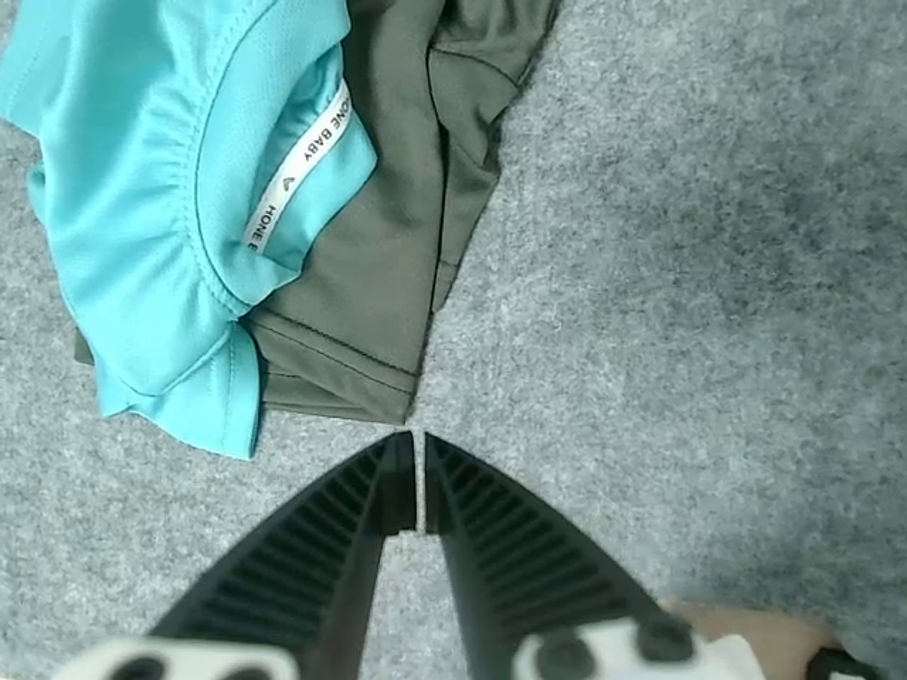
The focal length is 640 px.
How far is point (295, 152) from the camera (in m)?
0.213
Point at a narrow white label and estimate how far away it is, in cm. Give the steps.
Position in the image: (326, 131)
Edges: (245, 245), (349, 93)
Span in the image = sqrt((349 - 245)^2 + (245 - 93)^2) = 184 px
True span ≈ 6.3 cm
Depth = focal length * true span / span in the image = 640 * 6.3 / 184 = 21.9 cm
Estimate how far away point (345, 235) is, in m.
0.233
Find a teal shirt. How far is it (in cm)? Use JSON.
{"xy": [180, 116], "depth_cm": 19.6}
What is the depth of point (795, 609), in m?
0.211
